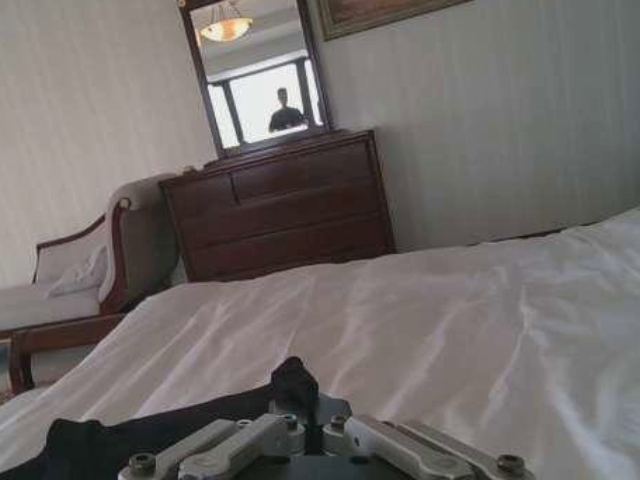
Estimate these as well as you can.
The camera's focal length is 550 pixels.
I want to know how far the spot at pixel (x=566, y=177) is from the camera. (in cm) 310.6 centimeters.
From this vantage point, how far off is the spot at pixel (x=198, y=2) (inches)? 121.2 inches.
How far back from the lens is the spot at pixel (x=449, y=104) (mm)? 3118 millimeters.
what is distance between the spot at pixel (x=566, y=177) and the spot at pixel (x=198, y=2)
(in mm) 2223 millimeters.
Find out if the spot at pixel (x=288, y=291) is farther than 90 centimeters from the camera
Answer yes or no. Yes.
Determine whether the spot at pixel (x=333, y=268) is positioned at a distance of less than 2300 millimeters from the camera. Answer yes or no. Yes.
